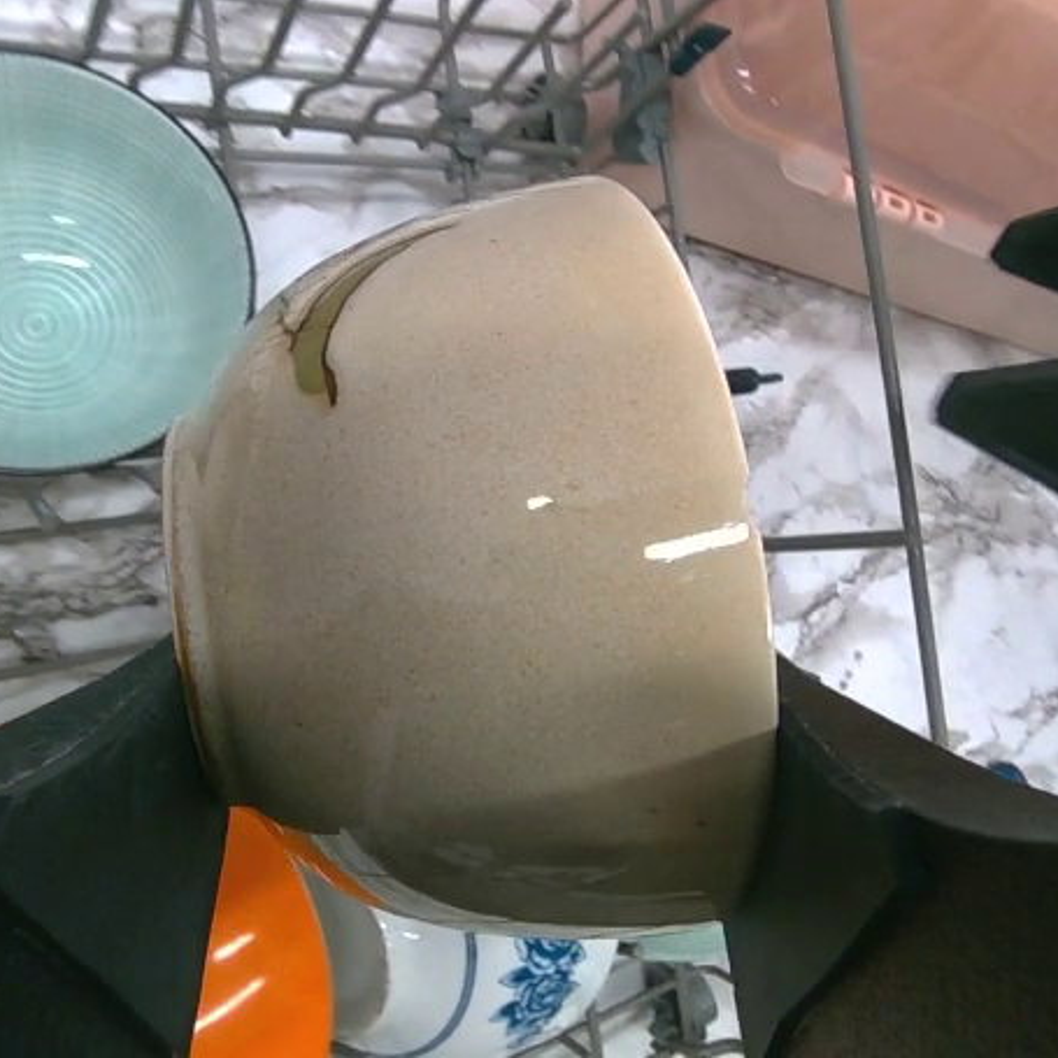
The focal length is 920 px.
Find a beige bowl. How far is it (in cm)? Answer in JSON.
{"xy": [463, 545], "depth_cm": 9.6}
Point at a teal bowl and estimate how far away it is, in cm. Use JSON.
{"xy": [12, 261], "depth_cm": 26.6}
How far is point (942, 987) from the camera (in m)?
0.06
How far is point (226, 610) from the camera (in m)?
0.10
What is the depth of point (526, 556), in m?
0.10
